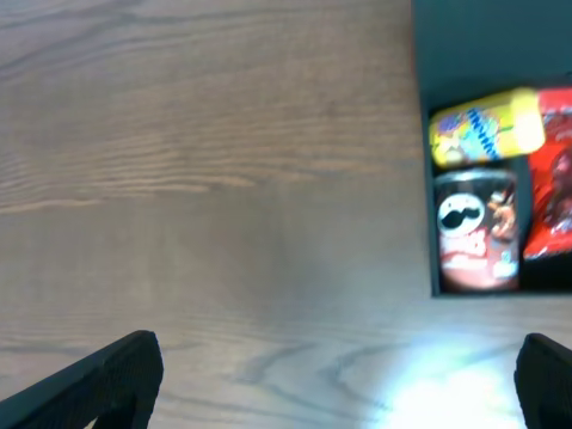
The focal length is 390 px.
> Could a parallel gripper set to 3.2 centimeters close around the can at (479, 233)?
no
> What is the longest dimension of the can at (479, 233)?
It measures roughly 10.2 centimeters.
